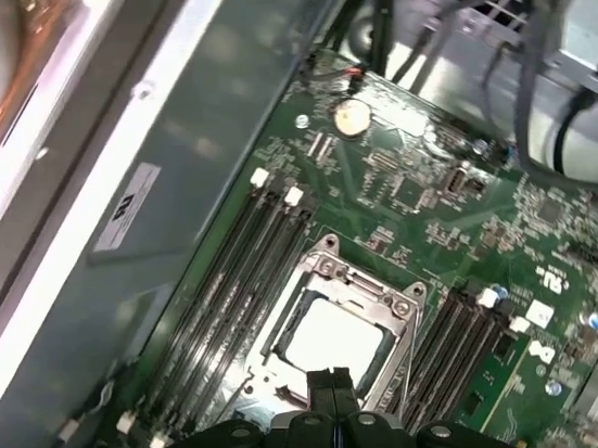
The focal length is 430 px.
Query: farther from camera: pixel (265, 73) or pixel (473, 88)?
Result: Pixel (473, 88), I'd say.
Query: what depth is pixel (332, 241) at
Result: That's 0.242 m.
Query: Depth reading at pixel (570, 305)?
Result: Approximately 0.238 m.
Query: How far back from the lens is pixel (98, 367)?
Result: Around 0.193 m.
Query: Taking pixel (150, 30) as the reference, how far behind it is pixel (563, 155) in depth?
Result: Depth difference is 0.158 m.
